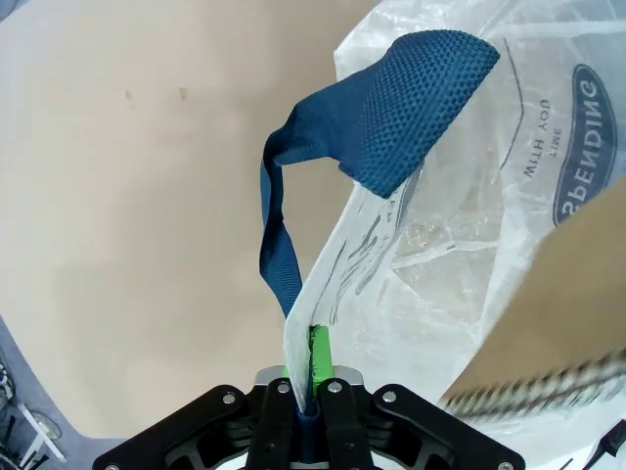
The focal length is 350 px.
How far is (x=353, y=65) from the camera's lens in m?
0.309

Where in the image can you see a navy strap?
(391, 109)

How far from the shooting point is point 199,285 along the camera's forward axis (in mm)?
367

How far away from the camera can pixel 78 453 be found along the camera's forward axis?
163.2 cm

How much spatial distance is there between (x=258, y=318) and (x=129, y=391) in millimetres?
221

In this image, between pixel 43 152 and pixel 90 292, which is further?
pixel 90 292

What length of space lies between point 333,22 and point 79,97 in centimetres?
26.9

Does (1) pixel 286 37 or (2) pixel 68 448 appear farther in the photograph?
(2) pixel 68 448

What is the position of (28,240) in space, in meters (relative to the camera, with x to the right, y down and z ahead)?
(-0.341, 0.001, 0.331)

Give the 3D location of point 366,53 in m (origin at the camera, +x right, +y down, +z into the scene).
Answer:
(0.052, -0.178, 0.305)

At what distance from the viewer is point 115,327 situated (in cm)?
37.4

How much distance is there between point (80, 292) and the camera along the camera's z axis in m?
0.357

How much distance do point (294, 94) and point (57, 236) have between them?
30.7 cm

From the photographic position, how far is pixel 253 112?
0.318 meters

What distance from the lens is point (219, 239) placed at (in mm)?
353

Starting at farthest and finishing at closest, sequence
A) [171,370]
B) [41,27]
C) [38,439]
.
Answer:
[38,439] > [171,370] > [41,27]

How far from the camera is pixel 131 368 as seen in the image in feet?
1.292

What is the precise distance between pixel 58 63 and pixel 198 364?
38.6cm
